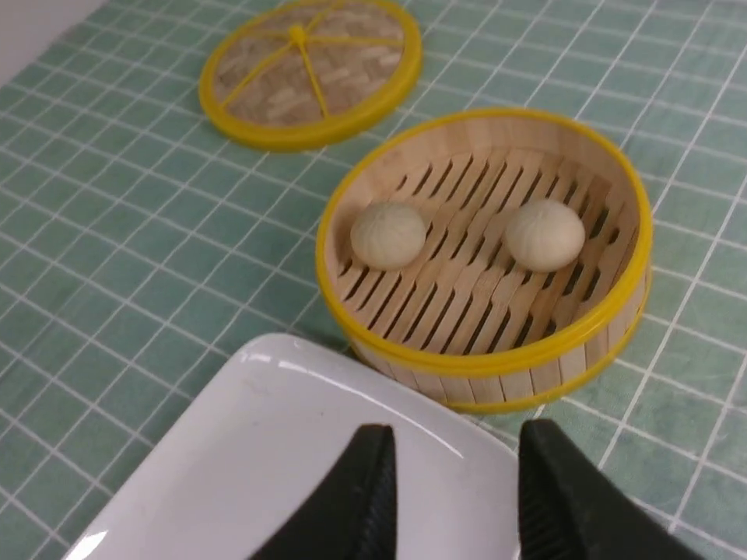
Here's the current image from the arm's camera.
If the picture stays fixed, which way must the frame move to put the basket located at 489,333 in the centre, right or left?
=> Right.
If a pan meant to centre the basket located at 489,333 went the wrong way, which edge of the view would the basket located at 489,333 drift toward, right or left?
=> Right.
